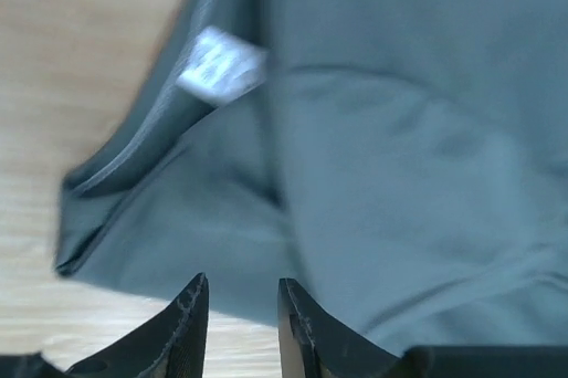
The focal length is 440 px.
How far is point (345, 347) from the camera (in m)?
0.086
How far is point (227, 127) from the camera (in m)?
0.178
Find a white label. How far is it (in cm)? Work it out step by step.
Location: (225, 64)
Endpoints: (190, 55), (257, 85)
Size in pixels = √((257 − 190)² + (85 − 55)²) = 73 px
True size ≈ 2.9 cm
Distance from the camera = focal length × true size ÷ size in pixels = 440 × 2.9 ÷ 73 = 17.5 cm
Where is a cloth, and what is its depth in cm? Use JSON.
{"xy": [412, 168], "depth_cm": 21.2}
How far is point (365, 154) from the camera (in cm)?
20.0
